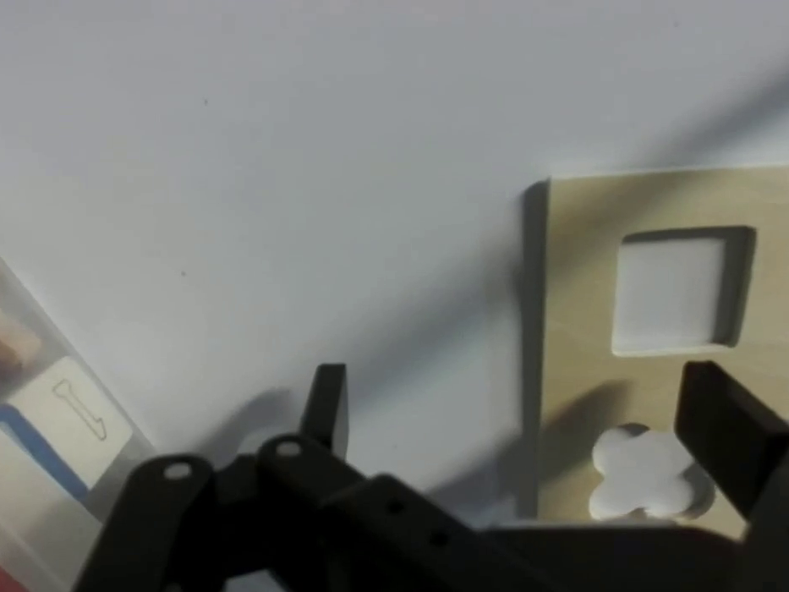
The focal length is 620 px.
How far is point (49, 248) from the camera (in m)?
0.162
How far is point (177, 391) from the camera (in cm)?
17.9
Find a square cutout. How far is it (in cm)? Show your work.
Pixel: (685, 265)
Edges: (616, 291), (746, 291)
Size in the image = 746 - 616 = 130 px
Physical size ≈ 3.5 cm
Depth = focal length · physical size / size in the image = 620 · 3.5 / 130 = 16.7 cm
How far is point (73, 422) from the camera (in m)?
0.158
